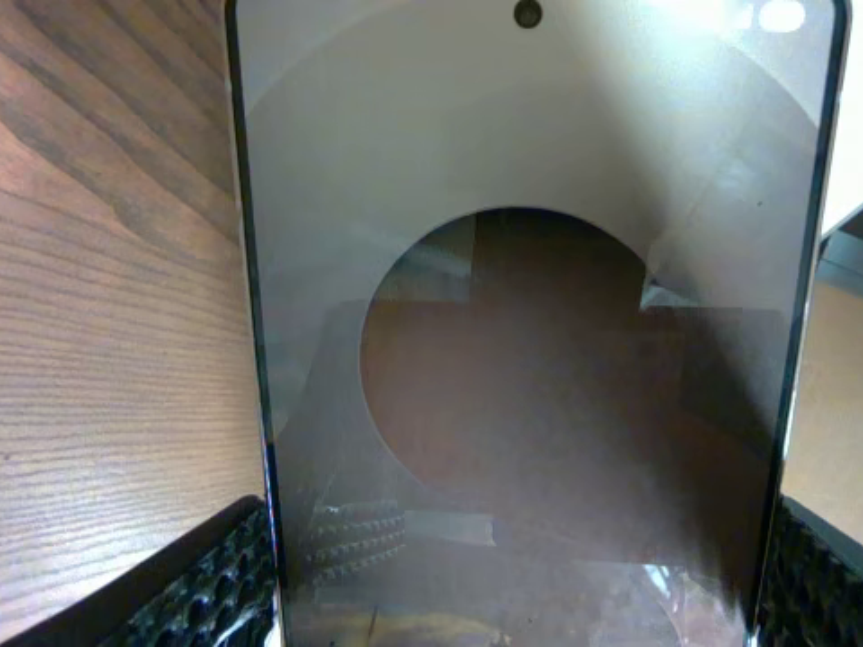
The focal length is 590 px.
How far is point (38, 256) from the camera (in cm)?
19.0
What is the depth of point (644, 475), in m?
0.087
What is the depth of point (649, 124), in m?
0.075
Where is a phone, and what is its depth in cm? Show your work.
Pixel: (534, 164)
Opposite edges: (254, 323), (802, 323)
Size in the image = 802 - 254 = 548 px
Physical size: about 7.7 cm
Depth = focal length * physical size / size in the image = 590 * 7.7 / 548 = 8.3 cm
